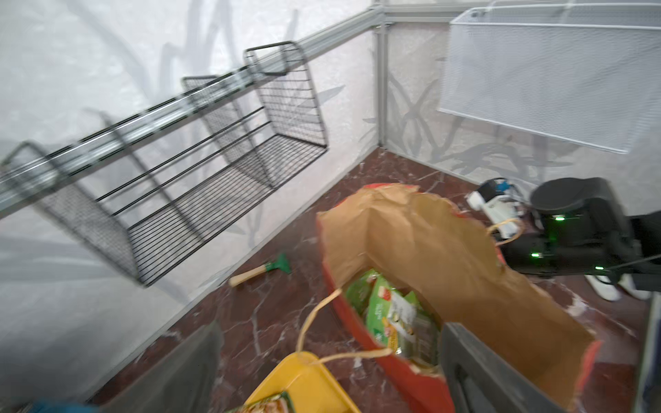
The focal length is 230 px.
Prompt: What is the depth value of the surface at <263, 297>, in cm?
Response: 55.8 centimeters

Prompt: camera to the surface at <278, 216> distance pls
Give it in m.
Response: 0.707 meters

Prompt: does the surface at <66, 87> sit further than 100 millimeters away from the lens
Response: Yes

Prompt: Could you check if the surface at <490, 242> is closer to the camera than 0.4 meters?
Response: Yes

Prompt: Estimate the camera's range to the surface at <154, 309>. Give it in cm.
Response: 54.1 centimeters

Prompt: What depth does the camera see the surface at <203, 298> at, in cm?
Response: 58.2 centimeters

